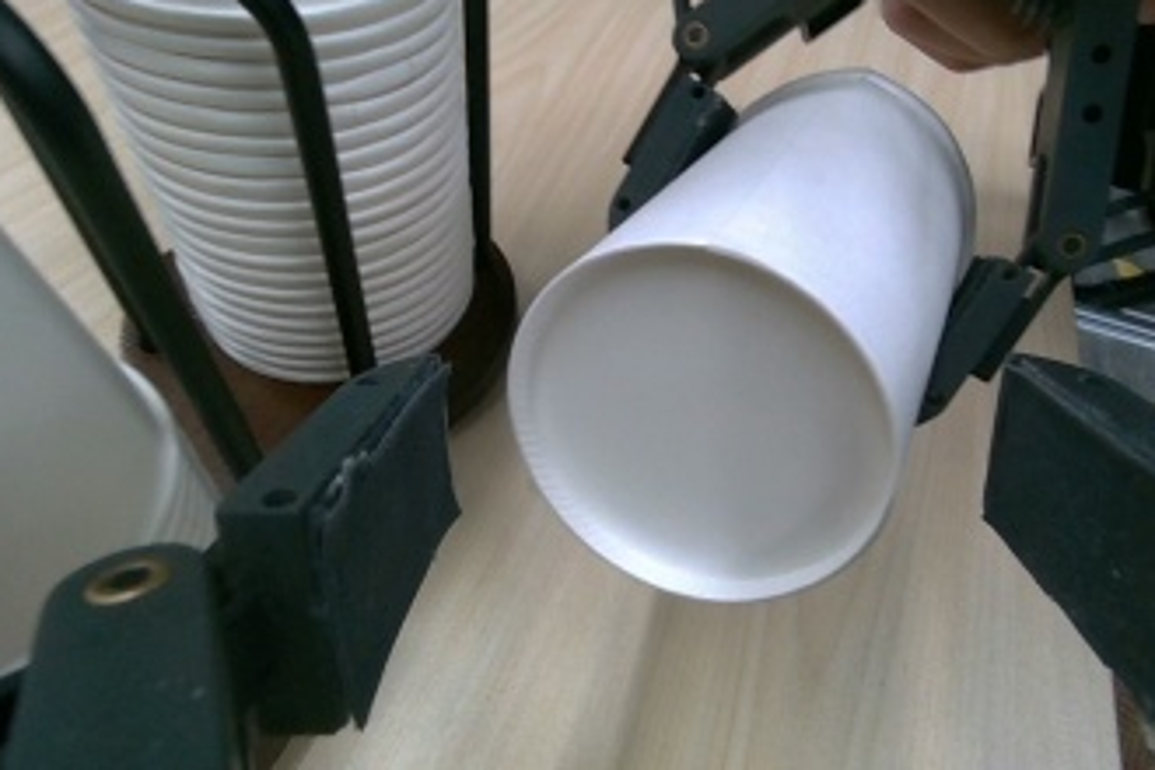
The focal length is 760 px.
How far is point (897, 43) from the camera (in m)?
0.404
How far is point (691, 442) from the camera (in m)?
0.103
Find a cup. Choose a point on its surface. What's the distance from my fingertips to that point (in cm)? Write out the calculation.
Where the fingertips would meet: pixel (709, 401), depth ~ 11.4 cm
Cup: pixel (729, 341), depth ~ 9.4 cm
Forward = object depth - fingertip depth = 9.4 - 11.4 = -2.0 cm
Right of the fingertips ~ 0.1 cm
Down from the fingertips ~ -0.9 cm
Straight-line distance = sqrt(forward**2 + right**2 + down**2) = sqrt((-2.0)**2 + 0.1**2 + (-0.9)**2) = 2.2 cm
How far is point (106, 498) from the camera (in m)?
0.114
